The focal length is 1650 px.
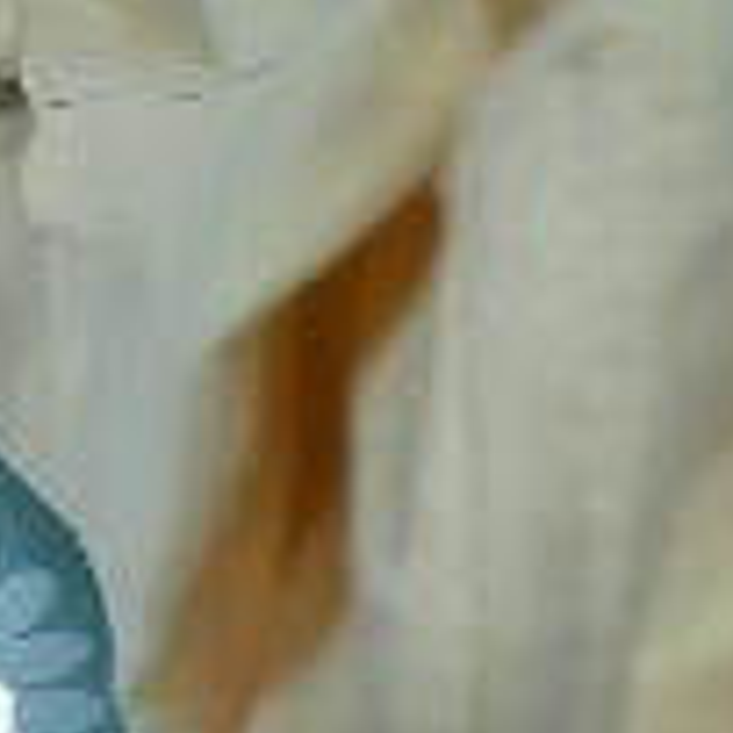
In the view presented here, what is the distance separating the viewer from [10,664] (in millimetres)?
461

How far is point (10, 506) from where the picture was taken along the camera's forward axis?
44.5 centimetres

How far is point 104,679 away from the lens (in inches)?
17.80

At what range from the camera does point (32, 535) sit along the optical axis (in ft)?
1.463

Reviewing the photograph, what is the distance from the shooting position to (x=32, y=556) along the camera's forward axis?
1.471 ft
